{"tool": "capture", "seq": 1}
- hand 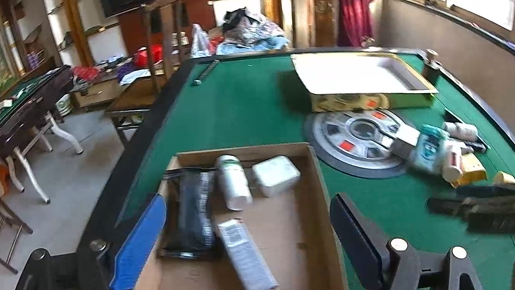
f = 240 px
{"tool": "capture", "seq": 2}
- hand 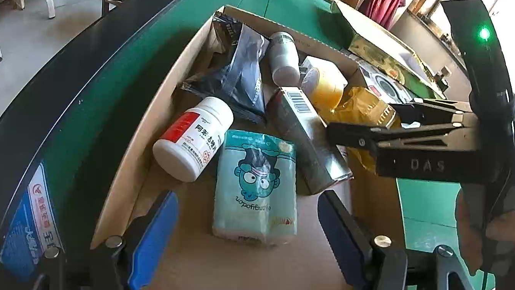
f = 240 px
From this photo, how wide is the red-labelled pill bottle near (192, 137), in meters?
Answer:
Looks like 0.032 m.
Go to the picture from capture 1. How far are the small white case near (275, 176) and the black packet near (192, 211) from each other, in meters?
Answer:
My estimate is 0.116 m.
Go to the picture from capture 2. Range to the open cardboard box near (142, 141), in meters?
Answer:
Somewhere near 0.131 m.
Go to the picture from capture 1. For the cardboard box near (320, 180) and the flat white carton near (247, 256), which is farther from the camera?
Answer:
The cardboard box.
